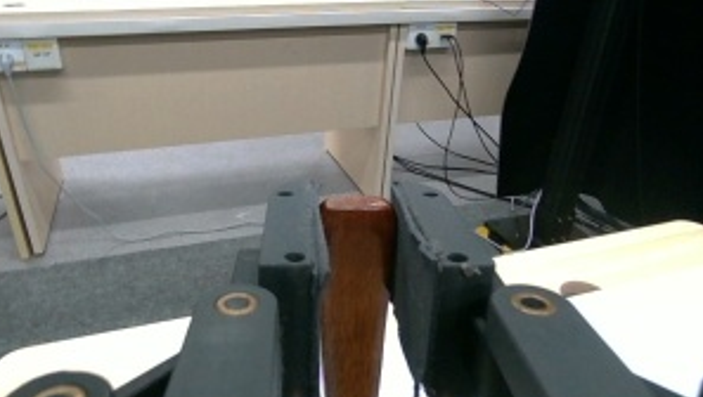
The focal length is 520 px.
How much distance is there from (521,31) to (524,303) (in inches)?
74.64

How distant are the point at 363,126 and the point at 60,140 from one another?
0.966 meters

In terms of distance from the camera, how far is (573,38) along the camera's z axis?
4.829 feet

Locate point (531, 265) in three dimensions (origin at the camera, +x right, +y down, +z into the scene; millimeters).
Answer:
(195, 73, 579)

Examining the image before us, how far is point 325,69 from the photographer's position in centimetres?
162.2

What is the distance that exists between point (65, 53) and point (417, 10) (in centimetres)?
103.4

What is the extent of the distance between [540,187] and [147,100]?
4.155 feet

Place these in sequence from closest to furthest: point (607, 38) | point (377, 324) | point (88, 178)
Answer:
1. point (377, 324)
2. point (607, 38)
3. point (88, 178)

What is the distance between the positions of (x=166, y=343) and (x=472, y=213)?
1.635 m

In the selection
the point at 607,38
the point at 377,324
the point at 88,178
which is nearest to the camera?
the point at 377,324

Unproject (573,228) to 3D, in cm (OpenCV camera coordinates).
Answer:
(72.9, 9.7, 175.4)

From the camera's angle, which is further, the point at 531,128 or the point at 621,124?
the point at 531,128

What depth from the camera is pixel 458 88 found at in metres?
1.799

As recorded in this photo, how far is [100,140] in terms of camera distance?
4.798 ft

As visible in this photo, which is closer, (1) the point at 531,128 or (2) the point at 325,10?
(2) the point at 325,10

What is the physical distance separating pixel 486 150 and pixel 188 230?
1366 millimetres

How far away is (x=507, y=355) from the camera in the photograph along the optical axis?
0.216 feet

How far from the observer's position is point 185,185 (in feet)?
6.691

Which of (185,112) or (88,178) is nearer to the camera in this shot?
(185,112)

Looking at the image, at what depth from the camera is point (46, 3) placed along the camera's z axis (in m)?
1.327

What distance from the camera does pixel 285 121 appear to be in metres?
1.664

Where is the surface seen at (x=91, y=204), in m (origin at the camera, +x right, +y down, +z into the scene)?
(-0.978, 0.022, 1.852)

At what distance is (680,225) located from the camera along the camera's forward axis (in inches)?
26.49
